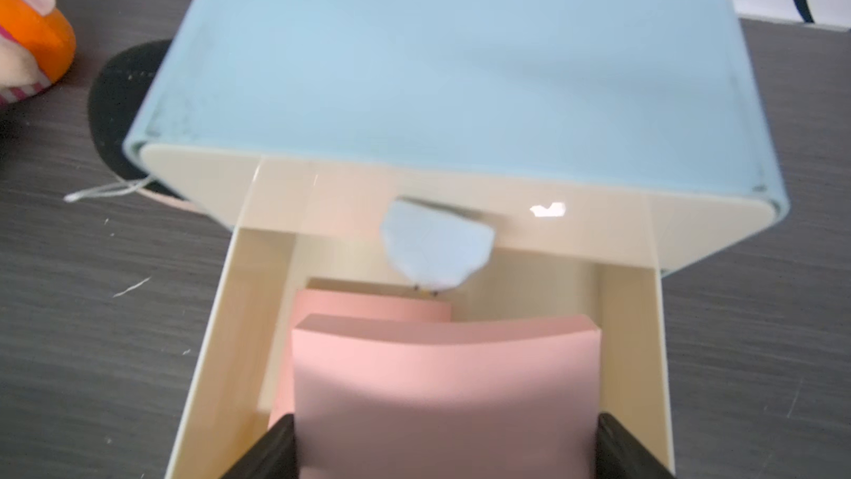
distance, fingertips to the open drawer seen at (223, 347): 3.7 in
